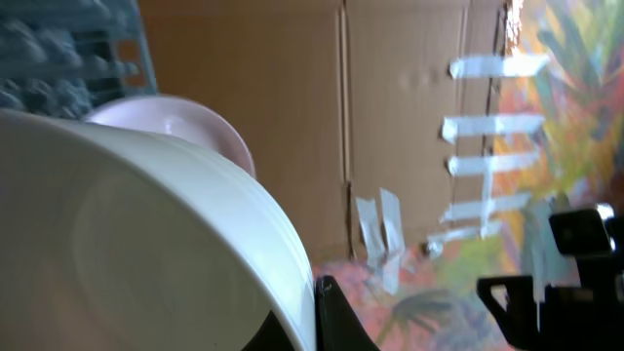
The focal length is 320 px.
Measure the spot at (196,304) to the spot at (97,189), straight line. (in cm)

5.6 cm.

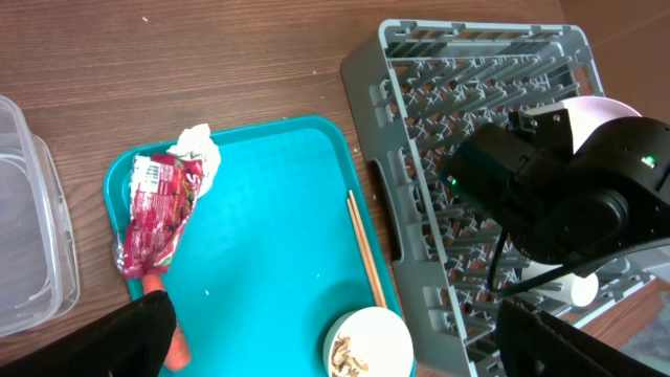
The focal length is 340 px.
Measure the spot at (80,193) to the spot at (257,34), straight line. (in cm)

30.4 cm.

